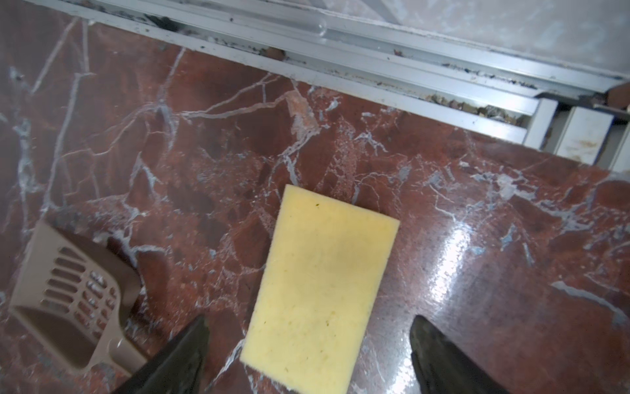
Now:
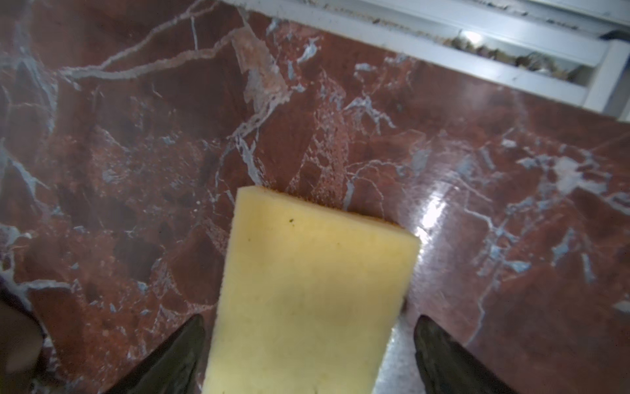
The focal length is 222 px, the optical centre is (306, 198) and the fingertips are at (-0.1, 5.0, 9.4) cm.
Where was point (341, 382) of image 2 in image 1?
[345, 317]
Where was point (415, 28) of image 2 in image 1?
[406, 88]
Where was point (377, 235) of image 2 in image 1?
[371, 216]
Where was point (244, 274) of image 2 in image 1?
[286, 238]
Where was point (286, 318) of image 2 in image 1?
[311, 270]
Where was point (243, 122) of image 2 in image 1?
[289, 146]
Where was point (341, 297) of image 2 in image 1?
[346, 256]
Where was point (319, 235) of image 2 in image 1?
[334, 215]
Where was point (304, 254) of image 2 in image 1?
[324, 226]
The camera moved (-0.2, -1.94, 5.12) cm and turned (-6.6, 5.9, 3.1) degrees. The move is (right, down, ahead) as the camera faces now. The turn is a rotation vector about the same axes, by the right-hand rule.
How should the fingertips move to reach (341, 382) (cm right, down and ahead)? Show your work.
Same point in image 1: (345, 317)
Lens distortion: small
Without the rotation = (345, 317) rotated by (6.6, -5.9, -3.1) degrees = (326, 283)
Disparity in y = 283 - 382 = -99 px
Pixels from centre = 283 - 198 = 85 px
Depth = (focal length * move down - pixels from centre * move ahead) / disparity = (222 * (-1.94) - 85 * 5.12) / (-99) = (-430.68 - 435.2) / (-99) = -865.88 / (-99) = 8.7 cm
Right of the camera: about 1.4 cm
Down from the camera: about 6.8 cm
Offset = (right, down, depth) - fingertips = (1.4, 6.8, 8.7) - (-0.1, 5.0, 9.4) = (1.5, 1.8, -0.7) cm
Between the fingers? maybe
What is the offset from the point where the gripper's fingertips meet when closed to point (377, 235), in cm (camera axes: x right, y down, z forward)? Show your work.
Same point in image 1: (371, 216)
Lens distortion: small
Without the rotation = (371, 216) rotated by (6.6, -5.9, -3.1) degrees = (347, 187)
Disparity in y = 187 - 235 = -48 px
Pixels from centre = 187 - 198 = -11 px
Depth = (focal length * move down - pixels from centre * move ahead) / disparity = (222 * (-1.94) - (-11) * 5.12) / (-48) = (-430.68 - (-56.32)) / (-48) = -374.36 / (-48) = 7.8 cm
Right of the camera = (x - centre x) * depth / focal length = (377 - 306) * 7.8 / 222 = 2.5 cm
Down from the camera = (y - centre y) * depth / focal length = (235 - 198) * 7.8 / 222 = 1.3 cm
Offset = (right, down, depth) - fingertips = (2.5, 1.3, 7.8) - (-0.1, 5.0, 9.4) = (2.6, -3.7, -1.6) cm
Between the fingers? no
